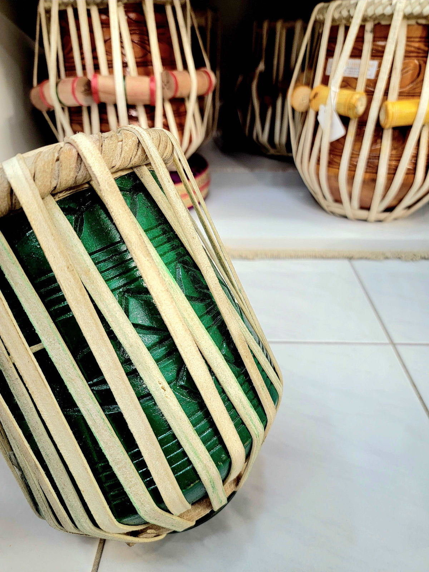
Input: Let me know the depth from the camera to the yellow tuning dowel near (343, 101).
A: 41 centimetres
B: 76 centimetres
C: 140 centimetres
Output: B: 76 centimetres
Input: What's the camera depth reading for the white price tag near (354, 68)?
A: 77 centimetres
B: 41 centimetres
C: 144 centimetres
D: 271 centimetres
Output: A: 77 centimetres
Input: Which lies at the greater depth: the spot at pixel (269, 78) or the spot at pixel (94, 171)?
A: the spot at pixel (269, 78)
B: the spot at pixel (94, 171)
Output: A: the spot at pixel (269, 78)
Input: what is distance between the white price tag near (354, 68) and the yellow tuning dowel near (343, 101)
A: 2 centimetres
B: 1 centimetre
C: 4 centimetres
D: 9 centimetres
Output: C: 4 centimetres
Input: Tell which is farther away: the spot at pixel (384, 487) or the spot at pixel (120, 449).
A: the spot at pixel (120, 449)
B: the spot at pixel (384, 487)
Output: B: the spot at pixel (384, 487)
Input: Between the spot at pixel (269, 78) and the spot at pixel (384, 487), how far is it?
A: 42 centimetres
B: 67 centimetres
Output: B: 67 centimetres
